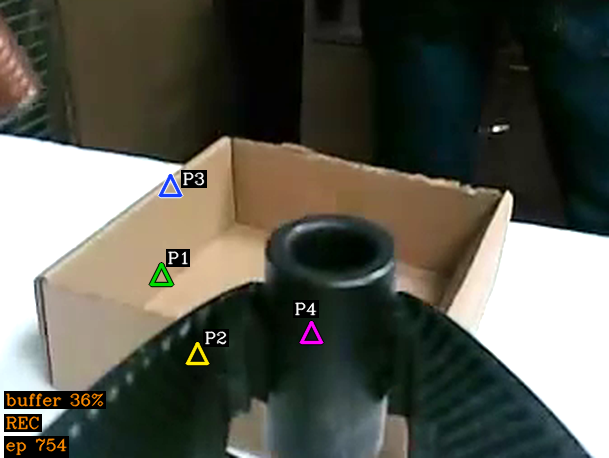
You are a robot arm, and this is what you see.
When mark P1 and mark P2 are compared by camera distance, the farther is mark P1.
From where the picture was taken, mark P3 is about 16.2 inches away.
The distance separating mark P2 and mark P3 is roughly 11.9 inches.
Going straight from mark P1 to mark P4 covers 11.6 inches.
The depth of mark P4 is 4.8 inches.
